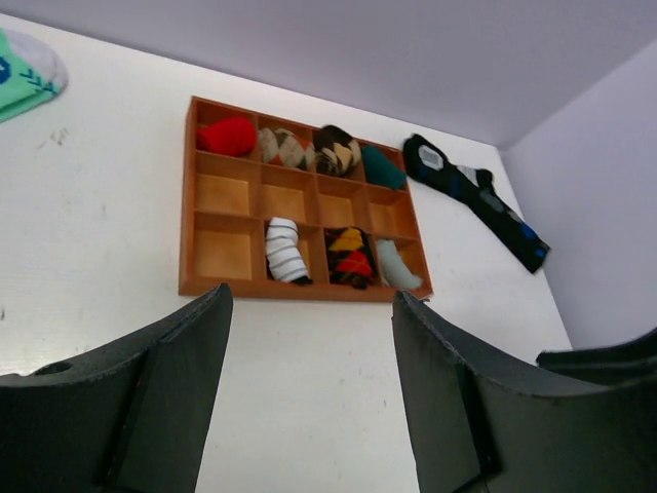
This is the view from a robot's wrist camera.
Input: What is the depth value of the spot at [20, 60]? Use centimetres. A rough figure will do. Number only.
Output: 46
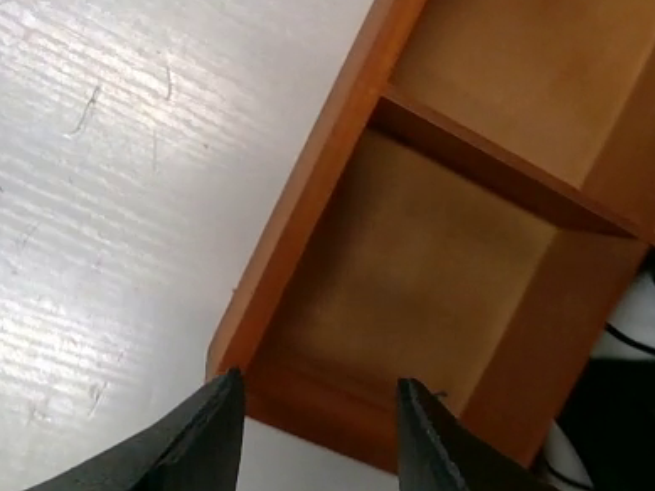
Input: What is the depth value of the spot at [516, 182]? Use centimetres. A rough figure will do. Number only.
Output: 19
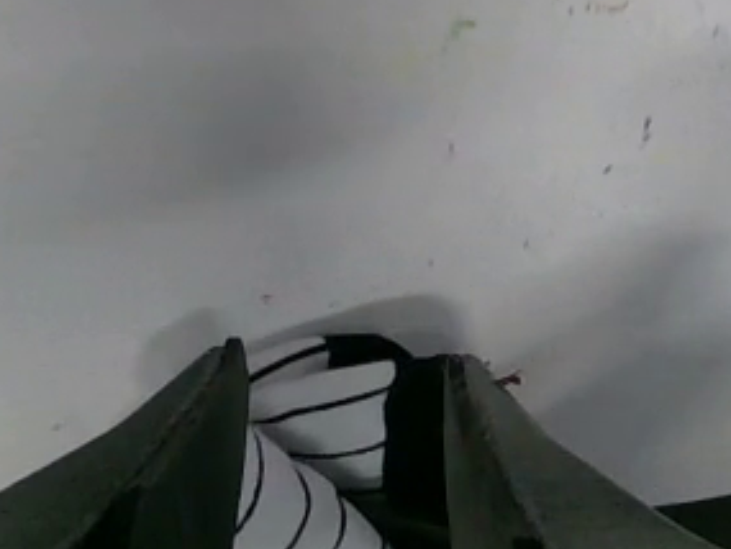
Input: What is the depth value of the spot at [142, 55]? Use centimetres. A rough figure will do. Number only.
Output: 21
